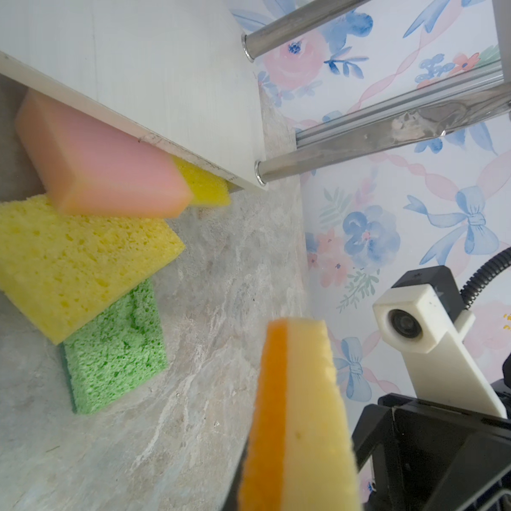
- Can you estimate how wide the pink sponge at (107, 174) actually is?
(a) 137mm (b) 65mm (c) 287mm (d) 31mm
- b
- How far would I have to move to get from the pink sponge at (107, 174) to the smaller yellow sponge at (209, 187) in a straight line?
(a) 159mm (b) 77mm
- a
- I'd like the distance from the camera to the tan-yellow sponge at (62, 265).
(a) 783mm (b) 170mm (c) 1681mm (d) 364mm
- b
